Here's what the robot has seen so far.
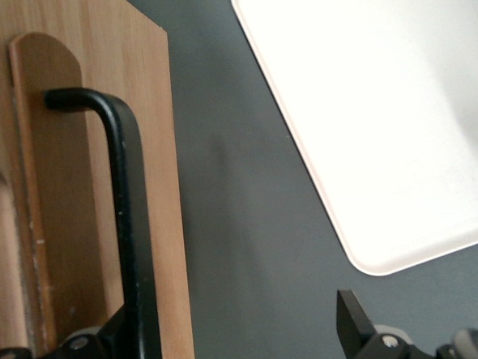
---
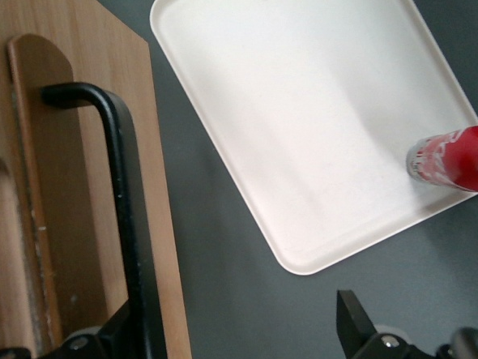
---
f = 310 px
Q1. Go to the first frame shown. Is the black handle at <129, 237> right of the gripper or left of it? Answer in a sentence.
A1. The lateral correction needed for the black handle at <129, 237> is to the left.

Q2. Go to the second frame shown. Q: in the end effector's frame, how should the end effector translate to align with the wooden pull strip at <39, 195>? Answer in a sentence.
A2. In the plane at right angles to the fingers, the tool must move to align with the wooden pull strip at <39, 195> by 7.7 centimeters to the left and 5.4 centimeters up.

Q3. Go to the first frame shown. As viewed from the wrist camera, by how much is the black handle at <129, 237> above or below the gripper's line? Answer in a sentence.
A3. According to the wrist camera, the black handle at <129, 237> sits relative to the claw's center line at 4.1 centimeters up.

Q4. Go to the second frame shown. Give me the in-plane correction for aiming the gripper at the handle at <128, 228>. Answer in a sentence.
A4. The lateral and vertical move bringing the gripper in line with the handle at <128, 228> is 4.1 centimeters to the left and 4.2 centimeters up.

